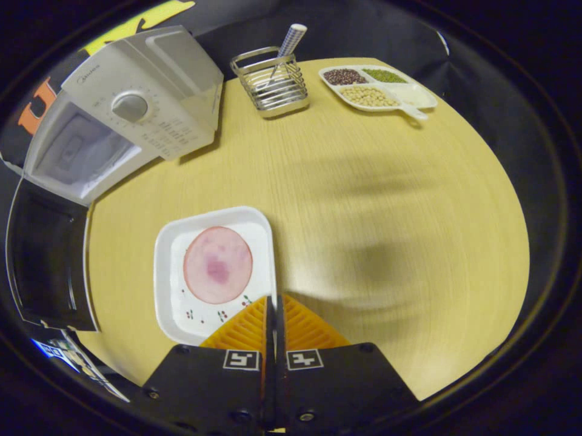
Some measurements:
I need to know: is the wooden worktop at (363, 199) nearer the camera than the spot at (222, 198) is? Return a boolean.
true
